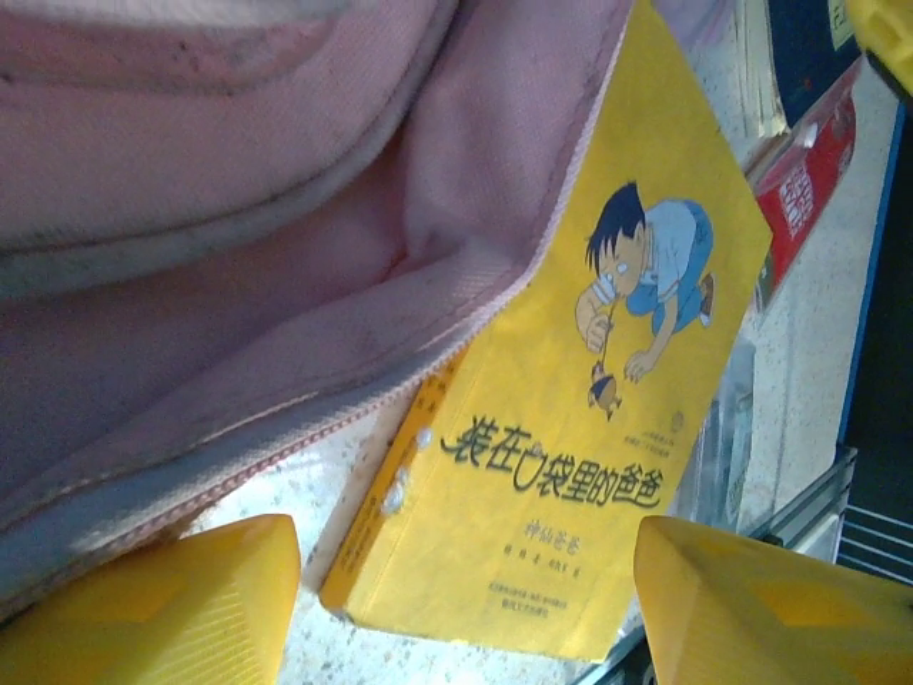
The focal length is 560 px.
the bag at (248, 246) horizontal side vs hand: Left.
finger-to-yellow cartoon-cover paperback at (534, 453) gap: 0.090 m.
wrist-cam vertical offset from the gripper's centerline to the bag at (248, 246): Up: 0.038 m.
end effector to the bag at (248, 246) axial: 0.044 m.
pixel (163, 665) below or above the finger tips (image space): Below.
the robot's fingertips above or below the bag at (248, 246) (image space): Below.
